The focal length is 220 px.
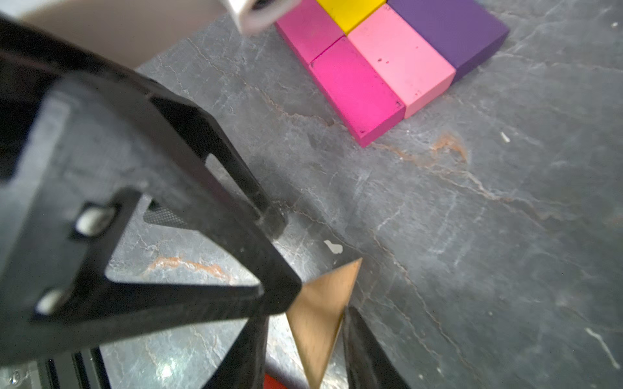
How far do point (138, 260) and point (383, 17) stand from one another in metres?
0.237

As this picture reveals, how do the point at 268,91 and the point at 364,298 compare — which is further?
the point at 268,91

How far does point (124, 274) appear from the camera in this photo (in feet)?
0.572

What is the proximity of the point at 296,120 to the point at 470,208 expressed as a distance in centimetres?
11.4

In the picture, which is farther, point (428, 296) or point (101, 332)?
point (428, 296)

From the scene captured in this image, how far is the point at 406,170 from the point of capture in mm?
125

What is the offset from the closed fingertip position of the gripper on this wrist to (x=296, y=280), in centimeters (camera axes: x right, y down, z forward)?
(-0.4, -2.1, -1.5)

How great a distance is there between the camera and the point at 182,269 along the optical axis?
15.8 centimetres

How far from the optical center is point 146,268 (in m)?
0.169

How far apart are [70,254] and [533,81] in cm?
19.9

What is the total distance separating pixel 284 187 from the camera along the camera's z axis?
0.146 metres

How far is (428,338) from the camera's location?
107 millimetres

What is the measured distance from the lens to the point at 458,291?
10.6 centimetres

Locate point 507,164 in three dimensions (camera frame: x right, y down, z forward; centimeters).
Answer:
(10.3, -1.4, 11.0)

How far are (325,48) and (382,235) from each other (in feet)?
0.373

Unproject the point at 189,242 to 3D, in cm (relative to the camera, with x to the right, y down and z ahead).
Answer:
(-8.5, 3.4, 16.1)

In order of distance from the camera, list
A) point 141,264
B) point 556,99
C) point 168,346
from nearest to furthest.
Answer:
point 556,99 → point 168,346 → point 141,264

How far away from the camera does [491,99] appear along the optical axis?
0.118 meters

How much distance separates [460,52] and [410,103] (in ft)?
0.112

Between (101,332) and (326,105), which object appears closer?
(101,332)

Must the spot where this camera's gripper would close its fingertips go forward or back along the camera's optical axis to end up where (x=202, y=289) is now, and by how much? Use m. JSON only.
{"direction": "back", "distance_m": 0.022}

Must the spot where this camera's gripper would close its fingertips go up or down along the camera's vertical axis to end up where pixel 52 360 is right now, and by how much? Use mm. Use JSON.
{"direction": "down", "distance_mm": 78}

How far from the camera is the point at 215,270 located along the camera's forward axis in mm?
150

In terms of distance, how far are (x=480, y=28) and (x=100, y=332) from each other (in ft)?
0.632

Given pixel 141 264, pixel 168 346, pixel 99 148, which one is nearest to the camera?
pixel 99 148

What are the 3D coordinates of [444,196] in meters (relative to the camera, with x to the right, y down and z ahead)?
(0.074, 0.001, 0.116)

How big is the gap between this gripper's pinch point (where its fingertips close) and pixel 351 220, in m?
0.056
